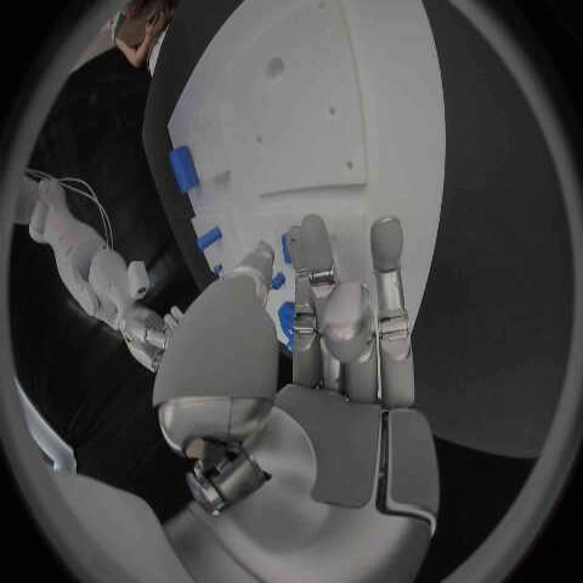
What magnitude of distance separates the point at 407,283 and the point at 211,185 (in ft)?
0.84

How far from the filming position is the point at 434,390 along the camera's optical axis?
14.8 centimetres

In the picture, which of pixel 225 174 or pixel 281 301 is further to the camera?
pixel 281 301

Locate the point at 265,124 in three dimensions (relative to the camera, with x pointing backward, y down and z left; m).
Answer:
(-0.111, -0.114, 0.024)

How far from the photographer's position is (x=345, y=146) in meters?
0.09

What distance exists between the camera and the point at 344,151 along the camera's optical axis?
92 mm

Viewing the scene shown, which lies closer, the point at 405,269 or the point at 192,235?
the point at 405,269

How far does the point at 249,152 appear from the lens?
0.14 m

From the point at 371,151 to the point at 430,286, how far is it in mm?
93

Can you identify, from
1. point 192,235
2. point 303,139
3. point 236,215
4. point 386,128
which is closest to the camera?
point 386,128

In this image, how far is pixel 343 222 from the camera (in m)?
0.12

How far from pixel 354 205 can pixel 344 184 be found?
1.7 centimetres

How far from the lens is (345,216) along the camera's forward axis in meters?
0.12

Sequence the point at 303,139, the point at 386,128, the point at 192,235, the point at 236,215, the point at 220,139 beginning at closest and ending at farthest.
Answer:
the point at 386,128
the point at 303,139
the point at 220,139
the point at 236,215
the point at 192,235

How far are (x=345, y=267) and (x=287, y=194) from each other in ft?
0.25

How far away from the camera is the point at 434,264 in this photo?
0.316 feet

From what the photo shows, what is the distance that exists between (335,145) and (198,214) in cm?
27.6

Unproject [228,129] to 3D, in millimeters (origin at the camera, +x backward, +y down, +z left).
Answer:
(-134, -138, 69)

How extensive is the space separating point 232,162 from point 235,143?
19mm

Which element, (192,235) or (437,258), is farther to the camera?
(192,235)

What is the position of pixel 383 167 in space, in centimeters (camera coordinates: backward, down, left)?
(-8.7, -6.6, -5.8)

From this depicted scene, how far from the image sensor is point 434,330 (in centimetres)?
11.9

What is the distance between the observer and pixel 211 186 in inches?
8.02
